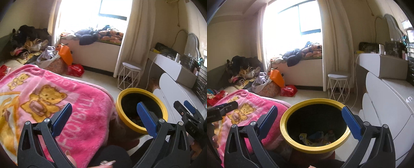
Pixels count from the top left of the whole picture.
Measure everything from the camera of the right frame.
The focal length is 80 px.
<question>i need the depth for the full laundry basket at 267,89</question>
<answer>Around 1.44 m.</answer>
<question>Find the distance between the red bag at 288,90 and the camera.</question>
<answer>Around 1.56 m.</answer>
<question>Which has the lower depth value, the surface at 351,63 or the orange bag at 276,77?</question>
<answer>That's the surface at 351,63.</answer>
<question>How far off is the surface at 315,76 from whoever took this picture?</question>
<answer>The camera is 1.56 m from the surface at 315,76.</answer>
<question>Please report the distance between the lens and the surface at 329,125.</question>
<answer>The surface at 329,125 sits about 0.38 m away.</answer>
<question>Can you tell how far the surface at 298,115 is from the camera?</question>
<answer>The surface at 298,115 sits about 0.36 m away.</answer>
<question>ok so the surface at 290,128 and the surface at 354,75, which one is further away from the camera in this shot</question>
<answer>The surface at 354,75 is further away.</answer>
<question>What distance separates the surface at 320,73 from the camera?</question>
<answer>Its depth is about 1.49 m.</answer>
